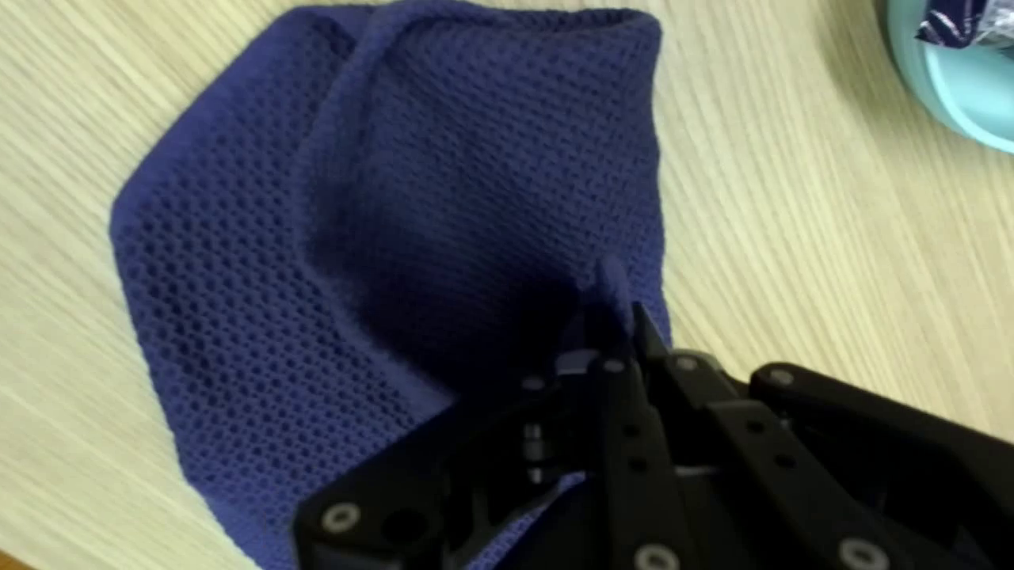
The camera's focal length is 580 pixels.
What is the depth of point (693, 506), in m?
0.09
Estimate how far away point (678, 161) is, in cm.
21.9
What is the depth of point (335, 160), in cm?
17.4
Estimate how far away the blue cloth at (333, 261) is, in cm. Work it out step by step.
True span ≈ 18.1 cm
Edges: (151, 378), (654, 58)
Span in pixels = √((654 − 151)² + (378 − 58)²) = 596 px
Depth = focal length × true span / span in pixels = 580 × 18.1 / 596 = 17.6 cm
